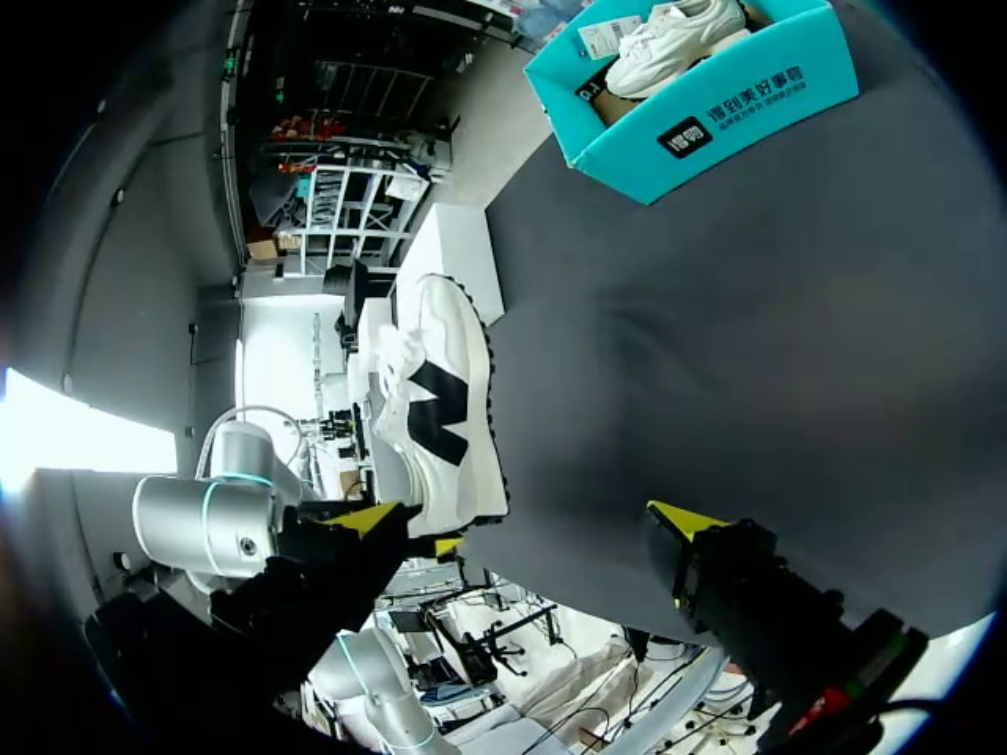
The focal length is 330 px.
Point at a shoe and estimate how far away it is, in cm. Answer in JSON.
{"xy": [435, 365], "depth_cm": 32.6}
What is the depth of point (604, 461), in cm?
52.0
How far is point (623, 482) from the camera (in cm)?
49.0
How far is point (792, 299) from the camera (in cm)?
26.9
